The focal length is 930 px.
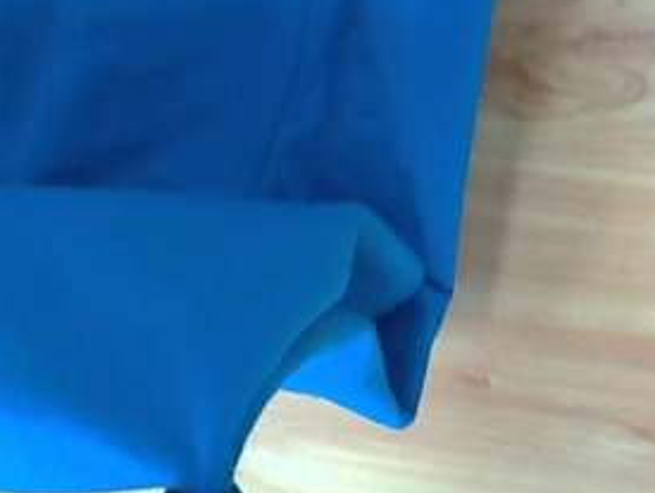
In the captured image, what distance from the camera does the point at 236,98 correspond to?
0.274 meters

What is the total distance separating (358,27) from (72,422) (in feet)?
0.503

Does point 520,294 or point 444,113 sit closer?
point 444,113

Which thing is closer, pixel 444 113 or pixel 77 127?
pixel 444 113

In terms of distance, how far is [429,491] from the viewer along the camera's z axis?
340mm

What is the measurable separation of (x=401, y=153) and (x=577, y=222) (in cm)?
5.5

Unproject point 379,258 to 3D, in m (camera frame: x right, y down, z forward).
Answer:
(0.013, 0.003, 0.242)

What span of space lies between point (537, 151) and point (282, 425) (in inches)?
5.45

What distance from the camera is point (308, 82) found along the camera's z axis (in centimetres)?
26.7

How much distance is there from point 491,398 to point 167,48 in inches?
6.05

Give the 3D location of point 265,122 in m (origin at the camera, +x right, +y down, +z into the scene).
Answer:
(-0.019, -0.036, 0.276)

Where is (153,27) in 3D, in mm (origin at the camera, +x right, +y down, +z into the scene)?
(-50, -62, 268)

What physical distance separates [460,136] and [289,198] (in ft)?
0.175

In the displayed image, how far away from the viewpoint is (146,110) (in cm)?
28.2

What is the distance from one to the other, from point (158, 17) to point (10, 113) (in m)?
0.064

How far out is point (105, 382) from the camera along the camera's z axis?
138 mm

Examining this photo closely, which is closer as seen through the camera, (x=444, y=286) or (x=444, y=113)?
(x=444, y=113)

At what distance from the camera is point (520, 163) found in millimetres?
273

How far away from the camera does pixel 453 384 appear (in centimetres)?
31.4

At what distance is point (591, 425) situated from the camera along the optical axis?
1.014 ft

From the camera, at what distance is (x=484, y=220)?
28.4 centimetres
